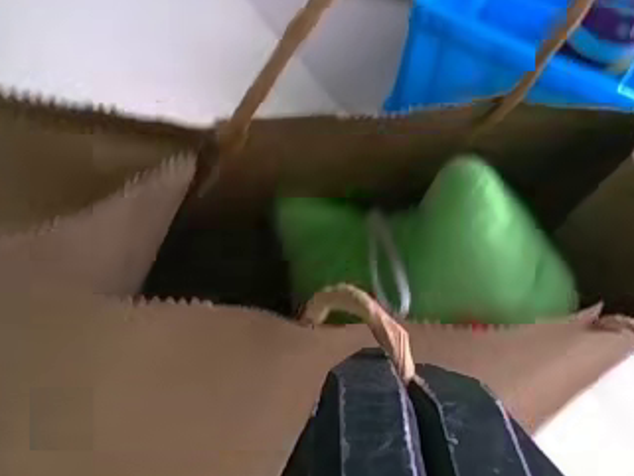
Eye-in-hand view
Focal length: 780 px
[INFO] the surface at column 397, row 208 observed depth: 23 centimeters
[INFO] the surface at column 230, row 145 z distance from camera: 19 centimeters
[INFO] the surface at column 360, row 445 to the surface at column 623, row 12 straight line: 49 centimeters
[INFO] depth order the surface at column 623, row 12 vs the surface at column 360, row 445 - farther: the surface at column 623, row 12
[INFO] nearest to cam (the surface at column 447, row 411|the surface at column 87, row 121): the surface at column 447, row 411
[INFO] 3D dist the surface at column 87, row 121 to the surface at column 397, row 208: 9 centimeters
